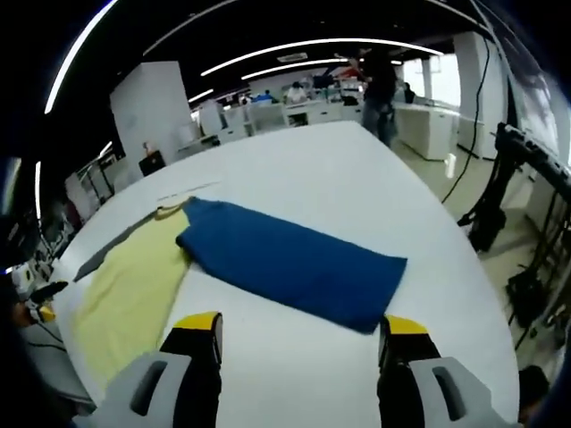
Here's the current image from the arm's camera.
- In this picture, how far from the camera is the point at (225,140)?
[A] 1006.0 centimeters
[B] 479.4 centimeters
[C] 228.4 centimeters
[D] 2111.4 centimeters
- [C] 228.4 centimeters
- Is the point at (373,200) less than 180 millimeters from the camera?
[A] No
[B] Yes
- [A] No
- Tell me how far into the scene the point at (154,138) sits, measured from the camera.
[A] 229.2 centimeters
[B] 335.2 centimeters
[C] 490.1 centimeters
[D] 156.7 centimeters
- [A] 229.2 centimeters
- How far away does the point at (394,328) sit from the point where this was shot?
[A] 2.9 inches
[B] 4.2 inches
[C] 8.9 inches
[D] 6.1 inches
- [A] 2.9 inches
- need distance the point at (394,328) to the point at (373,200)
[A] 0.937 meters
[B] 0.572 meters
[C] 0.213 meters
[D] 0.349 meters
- [C] 0.213 meters
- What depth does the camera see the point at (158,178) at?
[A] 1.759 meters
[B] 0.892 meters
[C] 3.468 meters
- [B] 0.892 meters
